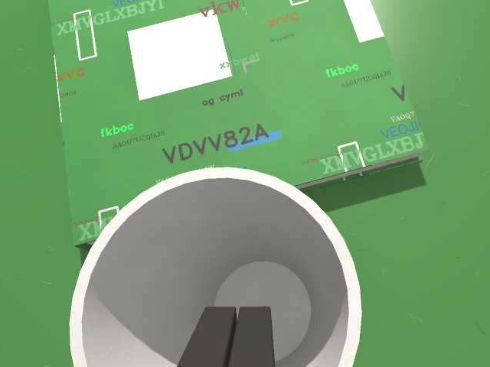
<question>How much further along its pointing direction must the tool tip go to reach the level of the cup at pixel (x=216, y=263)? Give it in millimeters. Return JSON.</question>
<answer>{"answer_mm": 73}</answer>
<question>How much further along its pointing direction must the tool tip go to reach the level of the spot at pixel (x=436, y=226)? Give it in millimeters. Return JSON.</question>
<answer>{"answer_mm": 101}</answer>
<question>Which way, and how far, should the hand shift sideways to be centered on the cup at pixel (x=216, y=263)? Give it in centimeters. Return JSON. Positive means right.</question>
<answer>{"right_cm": -1.9}</answer>
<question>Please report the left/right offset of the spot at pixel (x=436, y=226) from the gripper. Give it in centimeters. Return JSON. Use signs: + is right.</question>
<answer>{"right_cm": 7.9}</answer>
